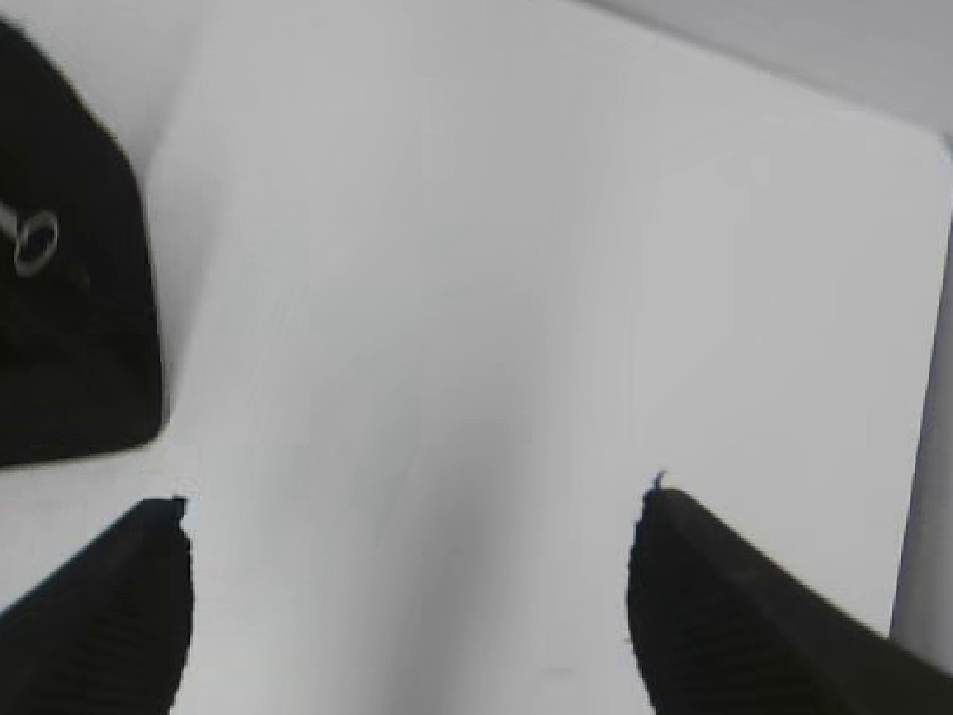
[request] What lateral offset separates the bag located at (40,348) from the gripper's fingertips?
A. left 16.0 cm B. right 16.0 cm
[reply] A.
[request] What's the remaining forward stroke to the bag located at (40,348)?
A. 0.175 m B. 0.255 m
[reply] B.
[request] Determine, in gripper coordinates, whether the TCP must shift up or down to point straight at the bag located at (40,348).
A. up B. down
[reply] B.
